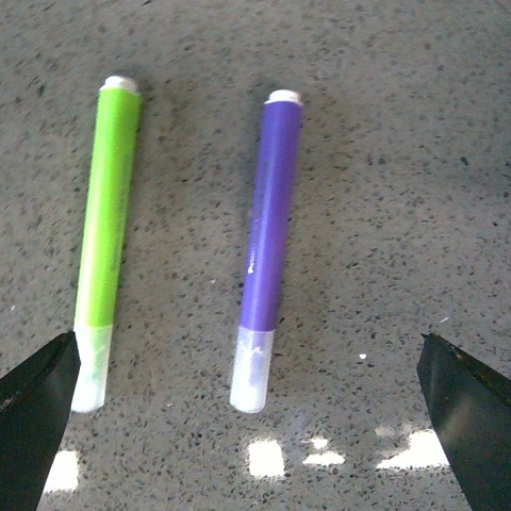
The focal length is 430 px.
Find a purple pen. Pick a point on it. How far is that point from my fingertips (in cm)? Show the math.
Where the fingertips would meet: pixel (245, 351), depth ≈ 10.2 cm
Purple pen: pixel (282, 117), depth ≈ 16.7 cm
Forward = object depth − fingertip depth = 16.7 − 10.2 = 6.5 cm
Right of the fingertips ≈ 2.1 cm
Down from the fingertips ≈ -7.8 cm
Total distance = √(forward² + right² + down²) = √(6.5² + 2.1² + (-7.8)²) = 10.4 cm
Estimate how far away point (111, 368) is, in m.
0.180
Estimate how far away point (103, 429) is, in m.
0.181
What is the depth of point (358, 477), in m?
0.192
